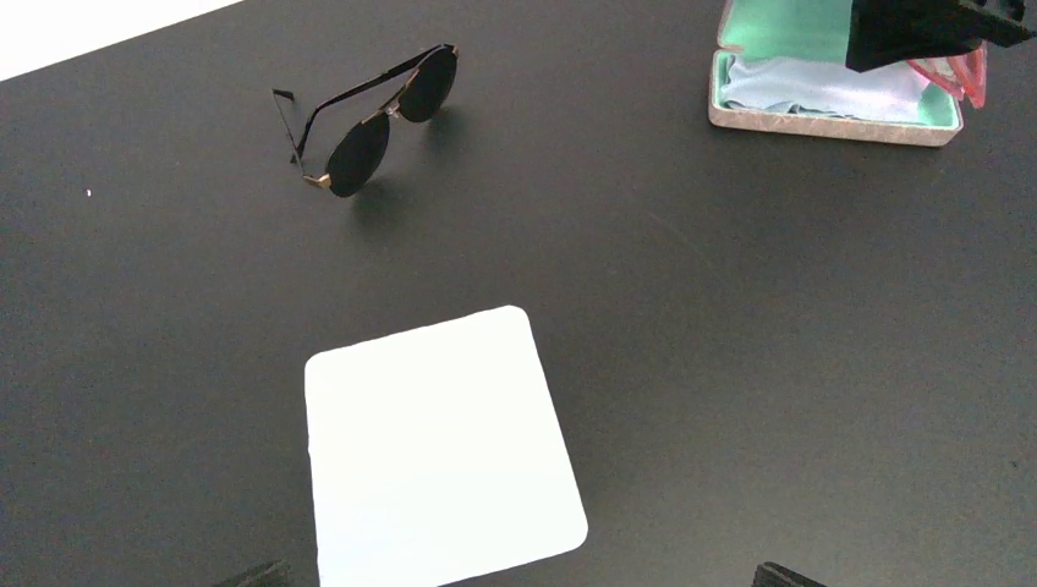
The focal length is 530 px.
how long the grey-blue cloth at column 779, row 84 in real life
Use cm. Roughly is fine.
Around 13 cm long.

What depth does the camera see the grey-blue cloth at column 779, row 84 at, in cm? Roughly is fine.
It's roughly 38 cm from the lens.

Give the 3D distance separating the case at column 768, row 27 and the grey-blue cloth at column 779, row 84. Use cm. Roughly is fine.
About 4 cm.

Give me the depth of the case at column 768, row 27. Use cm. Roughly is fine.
It's roughly 37 cm from the lens.

